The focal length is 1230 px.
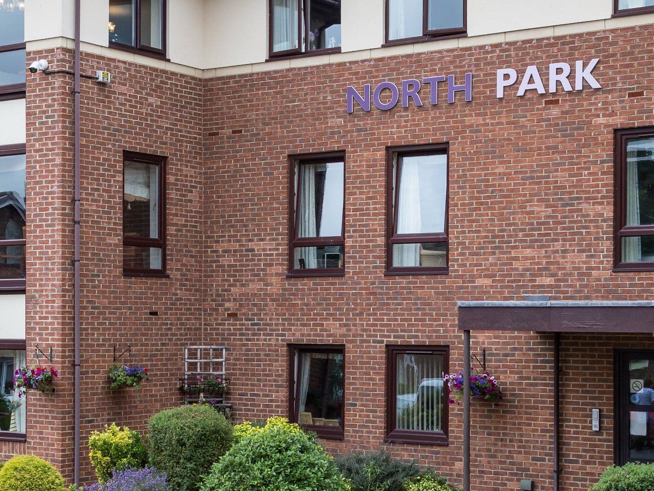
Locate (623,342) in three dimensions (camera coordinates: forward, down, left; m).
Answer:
(14.17, 1.08, -3.34)

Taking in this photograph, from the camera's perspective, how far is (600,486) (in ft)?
32.5

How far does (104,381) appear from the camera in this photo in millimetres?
15431

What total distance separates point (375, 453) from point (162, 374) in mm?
3108

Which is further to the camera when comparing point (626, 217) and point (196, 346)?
point (196, 346)

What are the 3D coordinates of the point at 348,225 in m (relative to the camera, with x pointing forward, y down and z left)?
(15.99, -0.26, -0.28)

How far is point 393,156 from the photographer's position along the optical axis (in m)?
15.8

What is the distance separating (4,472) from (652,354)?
293 inches

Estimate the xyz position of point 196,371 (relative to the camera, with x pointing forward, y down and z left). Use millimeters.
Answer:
(16792, 1716, 1779)

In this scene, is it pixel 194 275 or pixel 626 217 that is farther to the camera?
pixel 194 275

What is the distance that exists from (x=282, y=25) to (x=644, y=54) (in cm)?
503

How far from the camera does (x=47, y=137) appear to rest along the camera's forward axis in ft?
49.3

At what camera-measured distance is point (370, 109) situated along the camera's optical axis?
15838mm

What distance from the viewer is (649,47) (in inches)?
550

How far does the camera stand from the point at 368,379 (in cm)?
1578

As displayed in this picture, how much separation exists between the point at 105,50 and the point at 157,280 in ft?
10.3

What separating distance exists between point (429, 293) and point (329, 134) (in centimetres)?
252

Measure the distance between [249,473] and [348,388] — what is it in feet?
9.76

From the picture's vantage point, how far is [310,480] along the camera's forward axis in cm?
1314

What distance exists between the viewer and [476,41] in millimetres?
15040
